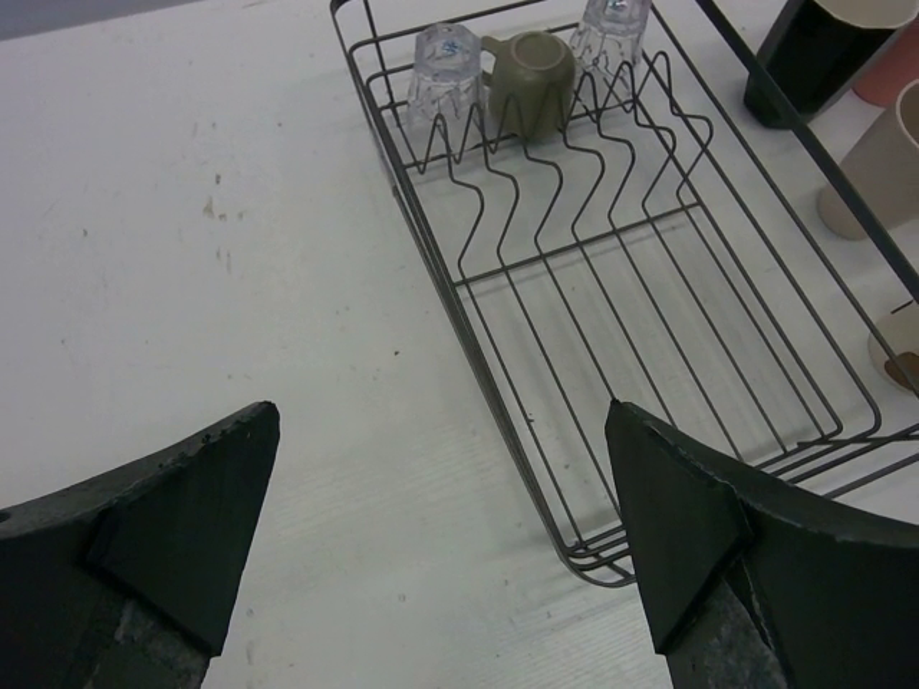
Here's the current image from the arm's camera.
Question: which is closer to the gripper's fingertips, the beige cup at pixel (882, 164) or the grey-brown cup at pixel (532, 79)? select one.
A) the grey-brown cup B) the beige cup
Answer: A)

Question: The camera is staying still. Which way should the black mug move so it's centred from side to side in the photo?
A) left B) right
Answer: A)

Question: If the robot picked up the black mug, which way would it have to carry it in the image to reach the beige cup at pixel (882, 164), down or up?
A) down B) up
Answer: A)

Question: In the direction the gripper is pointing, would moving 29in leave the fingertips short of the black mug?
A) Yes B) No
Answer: B)

